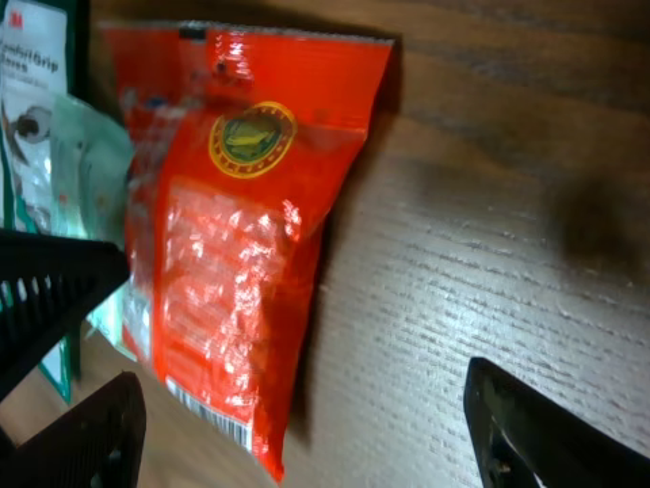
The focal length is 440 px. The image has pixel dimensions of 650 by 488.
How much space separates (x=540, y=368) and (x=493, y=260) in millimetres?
32

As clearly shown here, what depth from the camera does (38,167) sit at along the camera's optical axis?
238 millimetres

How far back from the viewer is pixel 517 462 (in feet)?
0.275

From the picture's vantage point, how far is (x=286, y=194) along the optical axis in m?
0.127

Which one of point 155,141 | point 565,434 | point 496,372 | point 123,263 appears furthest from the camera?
point 123,263

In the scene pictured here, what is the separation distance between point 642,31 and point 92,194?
0.646ft

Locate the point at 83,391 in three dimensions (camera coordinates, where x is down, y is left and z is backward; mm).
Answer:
(107, 176, -306)

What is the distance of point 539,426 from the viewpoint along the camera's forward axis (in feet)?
0.229

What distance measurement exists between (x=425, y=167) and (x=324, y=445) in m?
0.118

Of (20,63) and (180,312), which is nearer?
(180,312)

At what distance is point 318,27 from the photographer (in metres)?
0.141

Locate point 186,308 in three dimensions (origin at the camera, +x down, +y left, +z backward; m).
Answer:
(0.023, 0.049, -0.151)

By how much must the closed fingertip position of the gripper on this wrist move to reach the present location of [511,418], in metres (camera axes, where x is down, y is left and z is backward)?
(-0.004, -0.039, 0.017)

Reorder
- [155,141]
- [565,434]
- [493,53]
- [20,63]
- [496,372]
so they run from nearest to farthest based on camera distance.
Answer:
[565,434]
[496,372]
[493,53]
[155,141]
[20,63]

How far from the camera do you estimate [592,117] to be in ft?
0.349

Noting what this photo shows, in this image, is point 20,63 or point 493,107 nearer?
point 493,107

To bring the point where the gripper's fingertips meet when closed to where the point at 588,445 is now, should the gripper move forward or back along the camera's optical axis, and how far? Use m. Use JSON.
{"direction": "back", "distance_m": 0.032}

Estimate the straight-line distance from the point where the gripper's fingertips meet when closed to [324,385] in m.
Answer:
0.079

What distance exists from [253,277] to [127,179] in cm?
7.3

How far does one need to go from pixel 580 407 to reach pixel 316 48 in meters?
0.123

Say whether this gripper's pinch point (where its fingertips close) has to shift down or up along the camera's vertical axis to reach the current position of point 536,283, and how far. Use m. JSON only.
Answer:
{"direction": "up", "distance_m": 0.024}

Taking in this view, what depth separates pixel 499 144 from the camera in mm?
119

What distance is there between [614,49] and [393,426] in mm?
127

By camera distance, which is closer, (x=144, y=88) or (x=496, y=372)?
(x=496, y=372)

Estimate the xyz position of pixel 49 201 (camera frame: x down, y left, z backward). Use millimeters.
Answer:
(-25, 160, -242)

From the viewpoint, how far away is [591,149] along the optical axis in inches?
4.25

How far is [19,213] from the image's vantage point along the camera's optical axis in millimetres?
265
